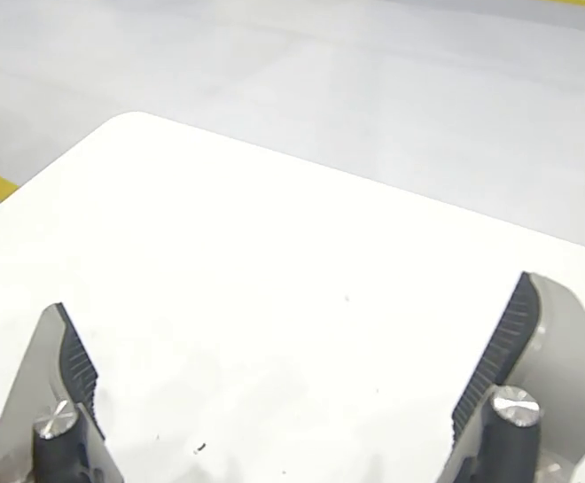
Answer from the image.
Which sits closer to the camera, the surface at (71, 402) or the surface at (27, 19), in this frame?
surface at (71, 402)
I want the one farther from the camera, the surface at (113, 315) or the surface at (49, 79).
surface at (49, 79)
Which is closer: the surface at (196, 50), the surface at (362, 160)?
surface at (362, 160)
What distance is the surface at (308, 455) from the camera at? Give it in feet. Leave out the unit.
1.2
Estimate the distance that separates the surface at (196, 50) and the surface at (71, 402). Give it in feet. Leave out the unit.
8.5
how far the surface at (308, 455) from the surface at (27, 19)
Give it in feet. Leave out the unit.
12.2
